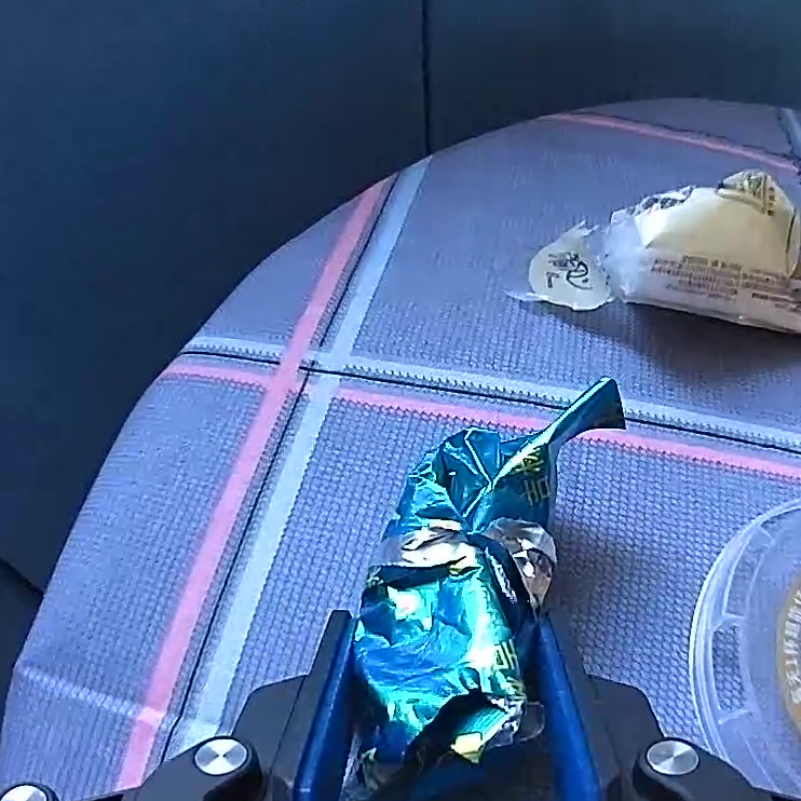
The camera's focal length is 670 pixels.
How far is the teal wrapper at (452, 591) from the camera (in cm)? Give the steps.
Physical size ≈ 2.9 cm
Opposite edges: (371, 568), (536, 615)
Size in the image = √((536 - 371)² + (615 - 568)²) = 172 px
Depth = focal length · physical size / size in the image = 670 · 2.9 / 172 = 11.3 cm
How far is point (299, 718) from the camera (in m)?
0.086
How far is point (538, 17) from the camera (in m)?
0.300
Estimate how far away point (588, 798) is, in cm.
7.1
